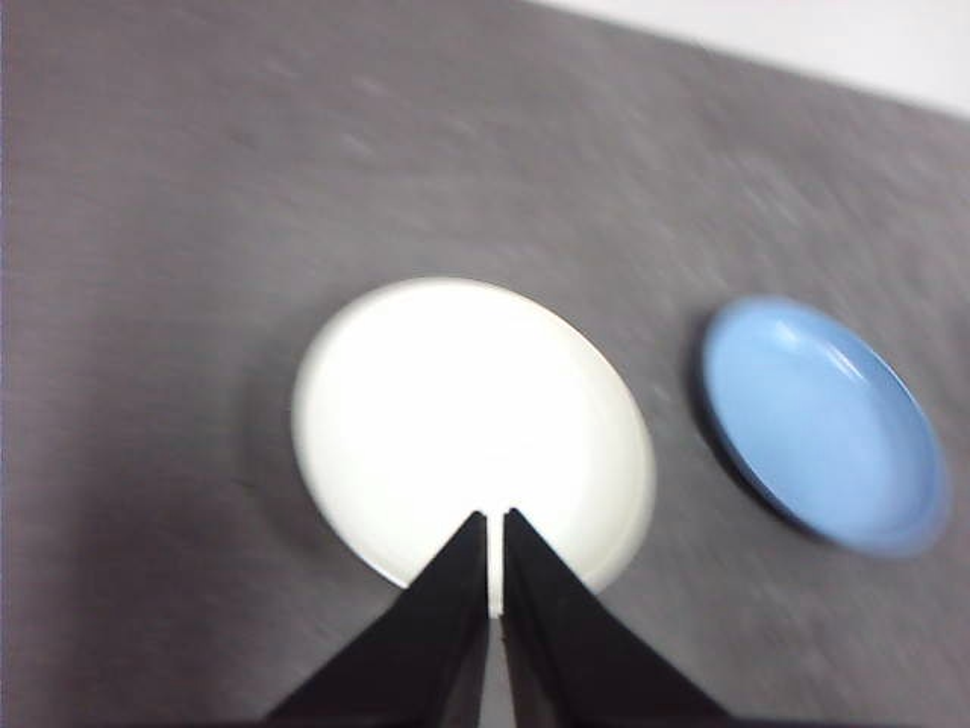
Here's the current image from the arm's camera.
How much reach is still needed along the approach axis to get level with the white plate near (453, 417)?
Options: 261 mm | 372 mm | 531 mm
261 mm
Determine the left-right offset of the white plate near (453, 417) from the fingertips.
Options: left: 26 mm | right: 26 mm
left: 26 mm
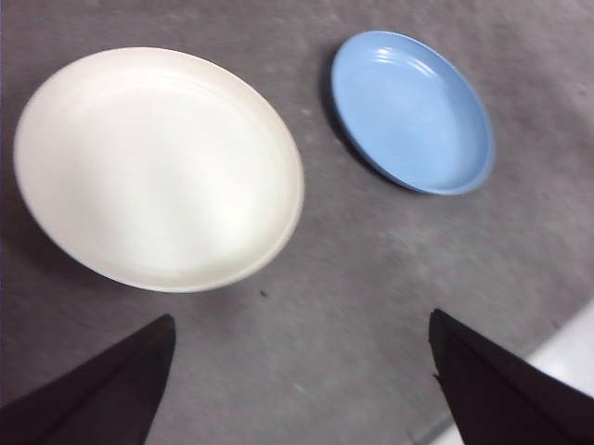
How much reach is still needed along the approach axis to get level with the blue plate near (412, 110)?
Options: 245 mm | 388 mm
388 mm
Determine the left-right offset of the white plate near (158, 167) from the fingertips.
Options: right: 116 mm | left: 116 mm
left: 116 mm
